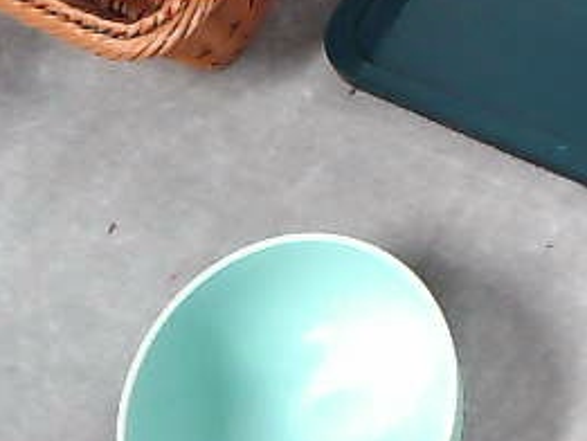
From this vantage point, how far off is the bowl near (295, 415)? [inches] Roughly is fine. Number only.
15
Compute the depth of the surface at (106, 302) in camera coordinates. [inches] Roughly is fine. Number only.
18
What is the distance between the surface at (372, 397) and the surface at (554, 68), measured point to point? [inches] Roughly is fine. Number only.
6
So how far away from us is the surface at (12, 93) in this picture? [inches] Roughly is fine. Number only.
21
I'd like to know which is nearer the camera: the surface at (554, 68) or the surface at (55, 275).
surface at (554, 68)
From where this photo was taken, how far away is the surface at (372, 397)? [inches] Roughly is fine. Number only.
15
